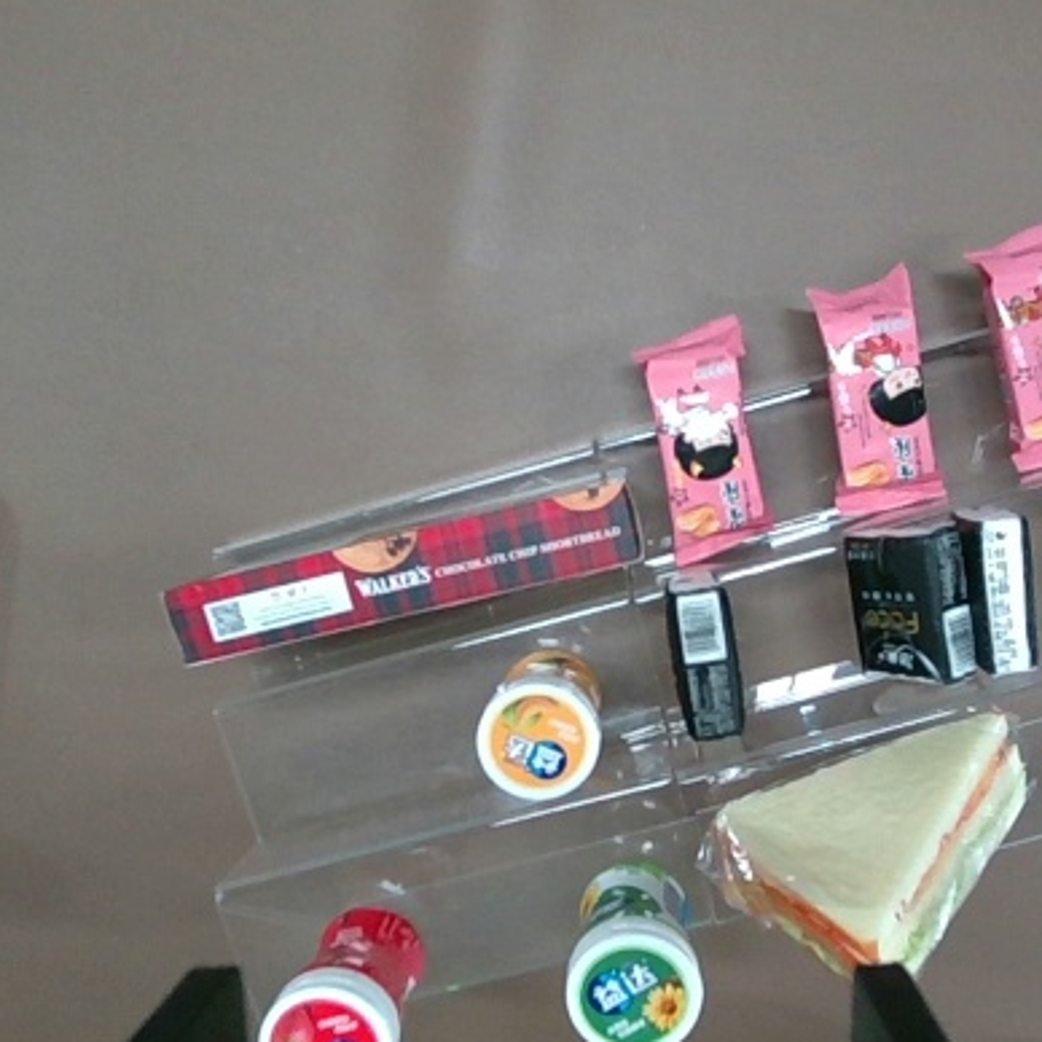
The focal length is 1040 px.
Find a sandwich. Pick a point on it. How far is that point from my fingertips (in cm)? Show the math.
Where the fingertips would meet: at (559, 975), depth: about 15.5 cm
Sandwich: at (860, 858), depth: about 40.6 cm
Forward = object depth - fingertip depth = 40.6 - 15.5 = 25.1 cm
Right of the fingertips: about 10.2 cm
Down from the fingertips: about 4.0 cm
Total distance = sqrt(forward^2 + right^2 + down^2) = sqrt(25.1^2 + 10.2^2 + 4.0^2) = 27.4 cm
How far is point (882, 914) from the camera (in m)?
0.379
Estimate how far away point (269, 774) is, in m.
0.616
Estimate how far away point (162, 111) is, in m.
0.585
